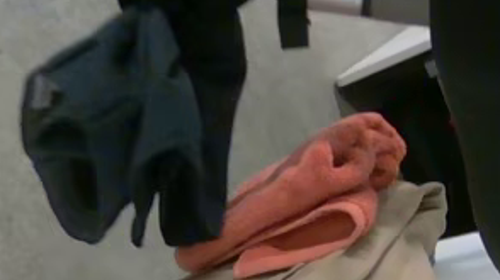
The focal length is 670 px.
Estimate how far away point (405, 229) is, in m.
0.605
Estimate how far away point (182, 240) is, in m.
0.668
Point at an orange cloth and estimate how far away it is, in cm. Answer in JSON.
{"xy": [308, 204], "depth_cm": 59.7}
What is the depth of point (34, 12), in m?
1.030
